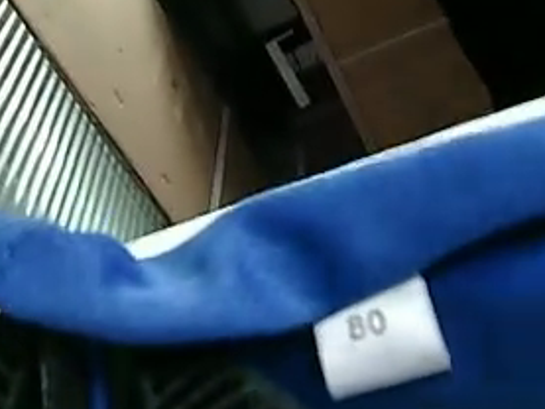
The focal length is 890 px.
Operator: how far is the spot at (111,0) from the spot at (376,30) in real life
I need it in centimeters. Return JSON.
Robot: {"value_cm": 58}
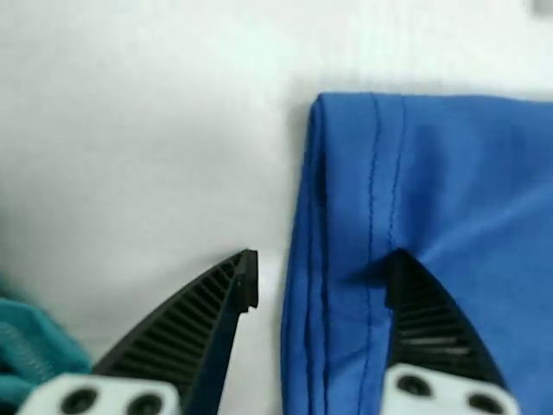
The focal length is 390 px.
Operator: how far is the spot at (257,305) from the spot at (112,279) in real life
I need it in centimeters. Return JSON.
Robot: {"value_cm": 5}
